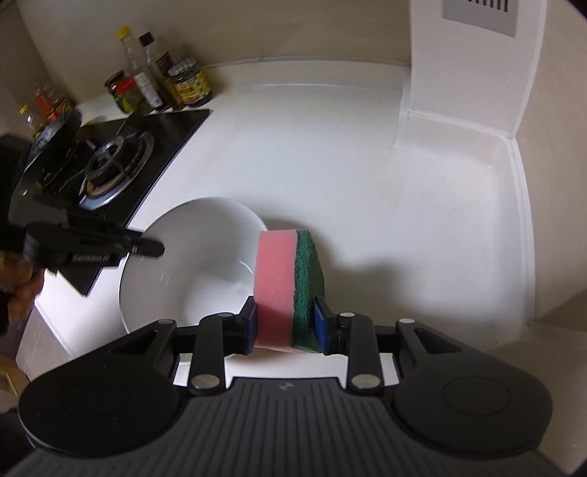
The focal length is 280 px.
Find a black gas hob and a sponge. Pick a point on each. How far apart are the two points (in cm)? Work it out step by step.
Black gas hob: pixel (170, 131), depth ≈ 46.0 cm
Sponge: pixel (288, 272), depth ≈ 13.5 cm
Difference in the image plane ≈ 32.8 cm
Depth difference = 46.0 − 13.5 = 32.5 cm
Straight-line distance = √(difference in the image plane² + depth difference²) = √(32.8² + 32.5²) = 46.2 cm
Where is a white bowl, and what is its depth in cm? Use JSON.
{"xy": [202, 275], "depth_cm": 25.1}
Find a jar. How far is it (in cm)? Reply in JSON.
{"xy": [190, 82], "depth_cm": 45.7}
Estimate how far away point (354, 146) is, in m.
0.344
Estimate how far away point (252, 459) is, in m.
0.036
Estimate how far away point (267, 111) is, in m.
0.421
